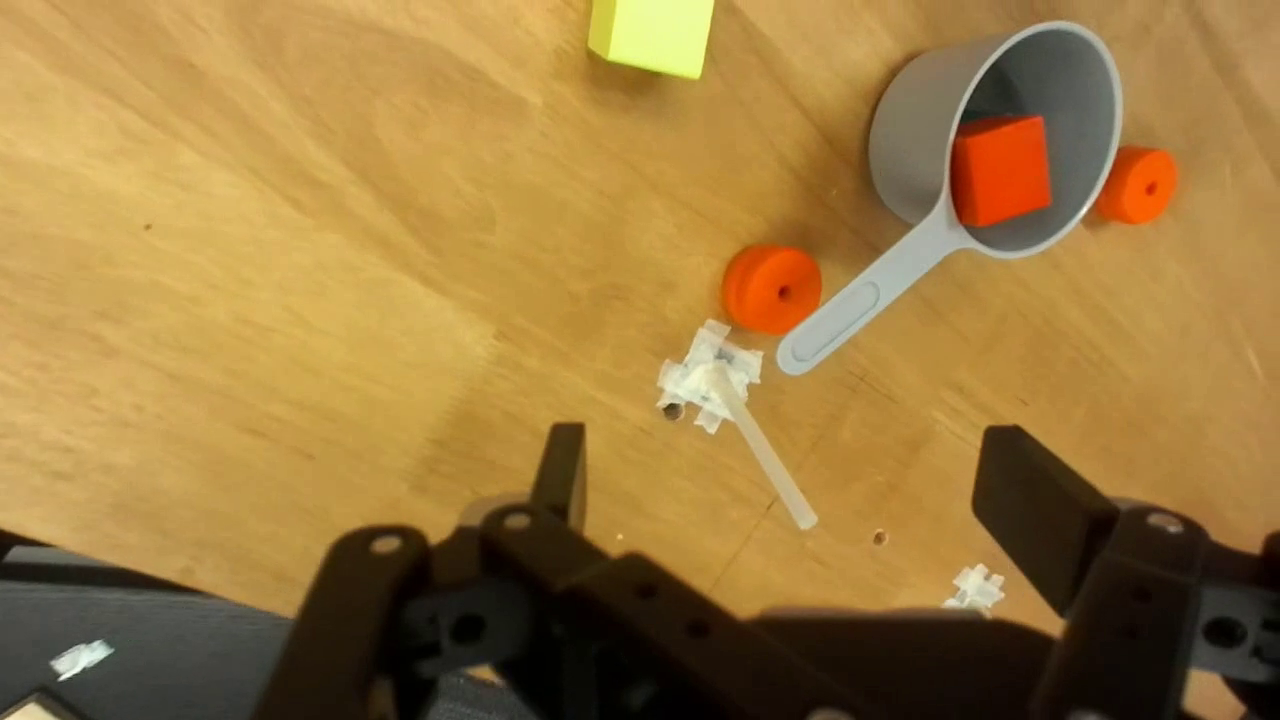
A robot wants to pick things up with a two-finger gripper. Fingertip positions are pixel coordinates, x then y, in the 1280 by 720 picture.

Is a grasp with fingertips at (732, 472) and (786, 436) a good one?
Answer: Yes

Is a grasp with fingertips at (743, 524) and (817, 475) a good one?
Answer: Yes

